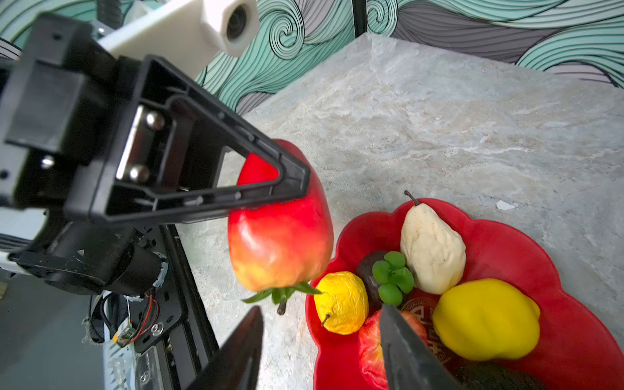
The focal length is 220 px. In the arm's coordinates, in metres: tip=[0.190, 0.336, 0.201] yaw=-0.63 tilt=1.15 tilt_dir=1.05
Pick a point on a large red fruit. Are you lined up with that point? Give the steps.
Large red fruit: at (280, 236)
Where the gripper would land if it went straight down: (356, 351)
Offset right in the picture: about -0.014 m
Offset up in the picture: about 0.029 m
Picture right, in the arm's axes = (cos(yaw), sin(yaw)) = (cos(-0.63), sin(-0.63)) = (0.808, -0.589)
Picture up, in the arm's axes = (-sin(yaw), cos(yaw)) = (0.589, 0.808)
Move = offset right * picture right + offset up * picture up = -0.014 * (0.808, -0.589) + 0.029 * (0.589, 0.808) = (0.006, 0.032) m
New position = tip + move = (0.190, 0.336) + (0.006, 0.032) = (0.196, 0.368) m
Length of the move = sqrt(0.006^2 + 0.032^2) = 0.033 m
Lined up (within 0.02 m)? 0.033 >= 0.02, so no
